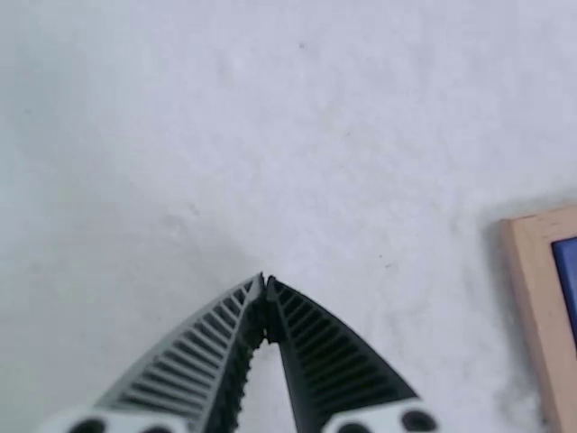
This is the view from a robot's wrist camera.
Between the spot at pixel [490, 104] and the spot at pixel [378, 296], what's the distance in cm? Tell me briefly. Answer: That's roughly 6.7 cm.
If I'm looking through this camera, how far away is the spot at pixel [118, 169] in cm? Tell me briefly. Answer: About 13.4 cm.
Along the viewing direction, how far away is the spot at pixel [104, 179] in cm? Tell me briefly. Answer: Approximately 13.5 cm.
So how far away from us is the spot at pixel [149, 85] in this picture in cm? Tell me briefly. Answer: Roughly 13.2 cm.
